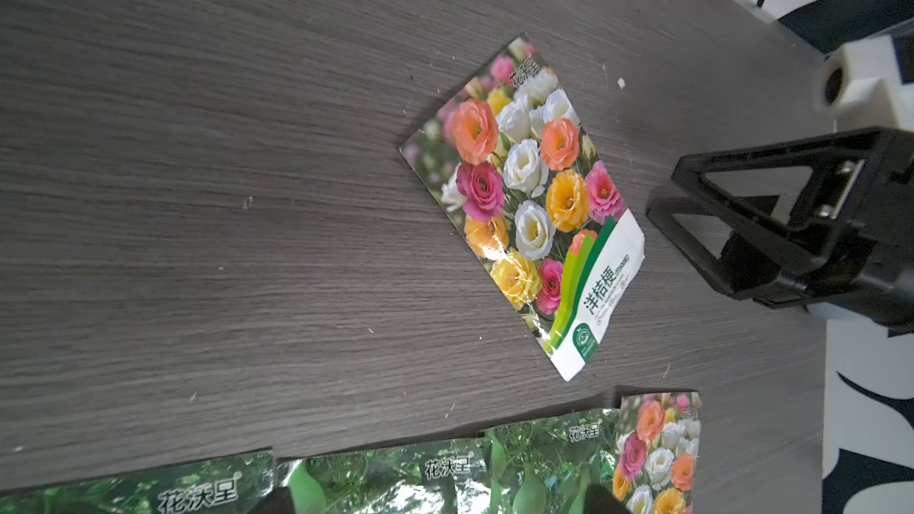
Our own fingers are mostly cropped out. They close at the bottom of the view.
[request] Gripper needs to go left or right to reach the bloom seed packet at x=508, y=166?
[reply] right
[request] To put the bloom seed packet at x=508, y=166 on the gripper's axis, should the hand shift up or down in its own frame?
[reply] up
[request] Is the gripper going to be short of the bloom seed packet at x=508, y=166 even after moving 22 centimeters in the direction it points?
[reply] no
